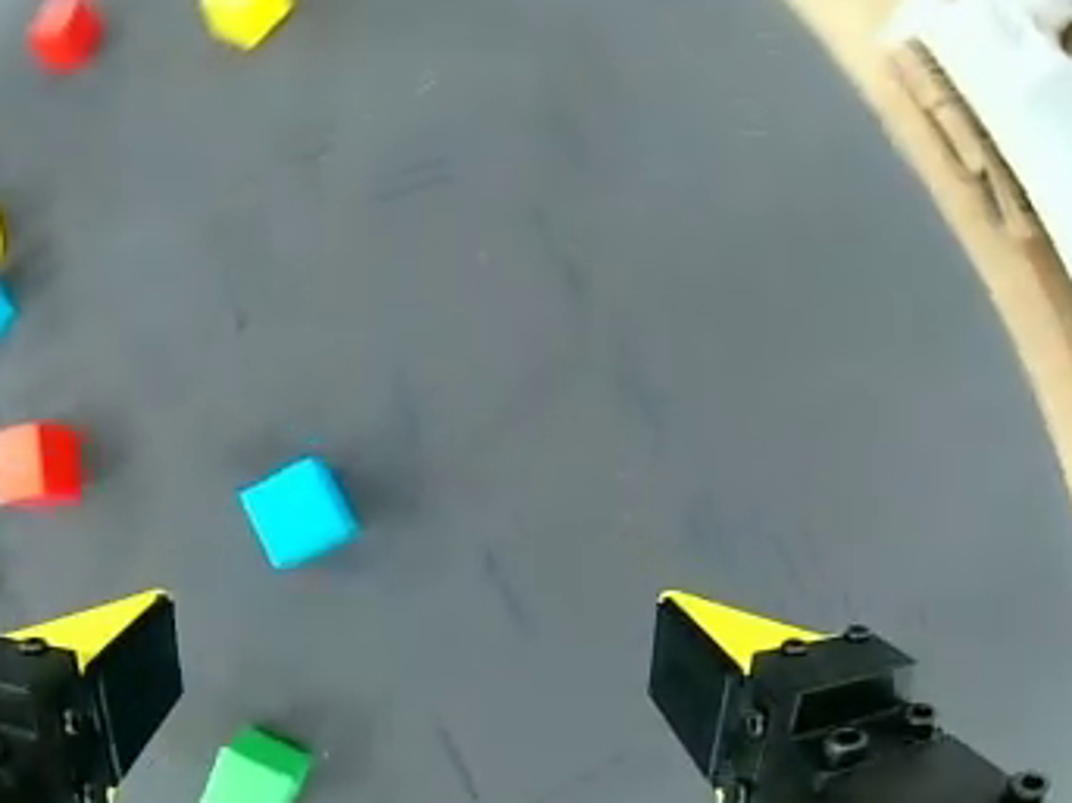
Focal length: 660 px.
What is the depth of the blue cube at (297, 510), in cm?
23.2
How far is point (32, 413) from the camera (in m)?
0.27
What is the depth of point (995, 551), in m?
0.23
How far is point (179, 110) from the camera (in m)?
0.31
